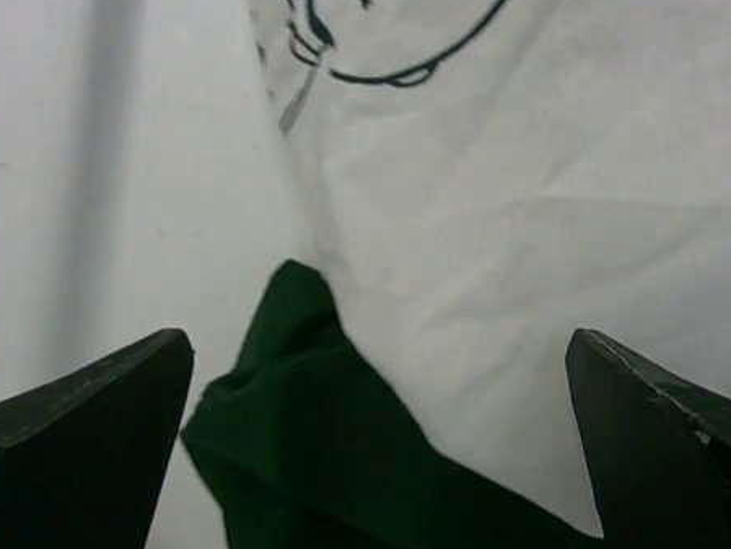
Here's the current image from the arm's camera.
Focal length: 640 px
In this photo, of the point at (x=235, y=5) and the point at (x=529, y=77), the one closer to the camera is the point at (x=529, y=77).
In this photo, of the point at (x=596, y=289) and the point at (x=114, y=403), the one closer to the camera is the point at (x=114, y=403).
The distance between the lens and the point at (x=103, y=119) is 10.9 in.
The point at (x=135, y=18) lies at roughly 10.5 in from the camera.
